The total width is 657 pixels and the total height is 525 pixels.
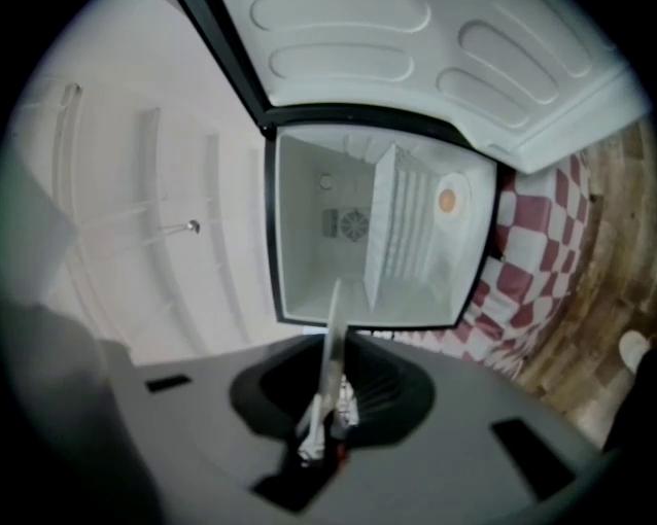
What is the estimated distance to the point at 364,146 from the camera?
247mm

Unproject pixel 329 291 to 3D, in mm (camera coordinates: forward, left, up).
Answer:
(416, -1, -80)

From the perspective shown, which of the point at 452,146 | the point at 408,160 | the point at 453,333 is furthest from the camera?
the point at 453,333

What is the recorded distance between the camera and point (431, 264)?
0.42 metres

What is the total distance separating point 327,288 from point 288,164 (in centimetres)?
31.8

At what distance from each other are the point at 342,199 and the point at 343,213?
0.136 ft

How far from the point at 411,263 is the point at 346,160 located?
36.6 cm

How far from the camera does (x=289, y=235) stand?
0.30 meters

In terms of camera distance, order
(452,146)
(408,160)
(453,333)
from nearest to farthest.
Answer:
(452,146), (408,160), (453,333)

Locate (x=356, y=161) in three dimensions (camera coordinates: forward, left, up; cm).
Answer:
(33.8, -6.9, 25.0)

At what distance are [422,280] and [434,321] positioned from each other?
17.7 cm

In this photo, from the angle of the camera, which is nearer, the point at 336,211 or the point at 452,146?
the point at 452,146

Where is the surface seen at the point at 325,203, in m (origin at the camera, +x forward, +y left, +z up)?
(0.430, 0.008, 0.171)

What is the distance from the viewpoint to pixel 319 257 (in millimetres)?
492

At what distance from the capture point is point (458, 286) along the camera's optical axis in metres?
0.30

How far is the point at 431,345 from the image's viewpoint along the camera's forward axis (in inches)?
17.40

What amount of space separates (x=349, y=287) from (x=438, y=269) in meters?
0.26

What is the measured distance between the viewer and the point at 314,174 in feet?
1.30

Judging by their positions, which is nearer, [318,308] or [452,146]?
[452,146]

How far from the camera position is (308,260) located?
0.46m

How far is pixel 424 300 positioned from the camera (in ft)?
1.25

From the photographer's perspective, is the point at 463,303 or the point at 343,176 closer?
the point at 463,303

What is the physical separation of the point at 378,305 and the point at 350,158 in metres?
0.36
